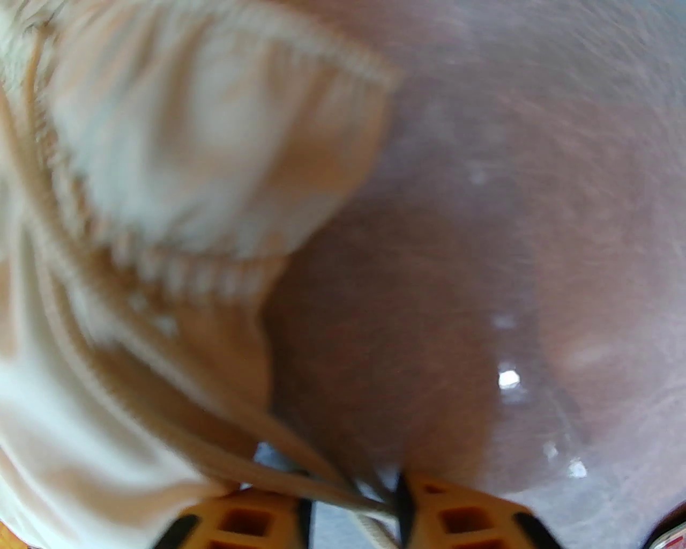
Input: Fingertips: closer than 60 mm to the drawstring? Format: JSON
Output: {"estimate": false}
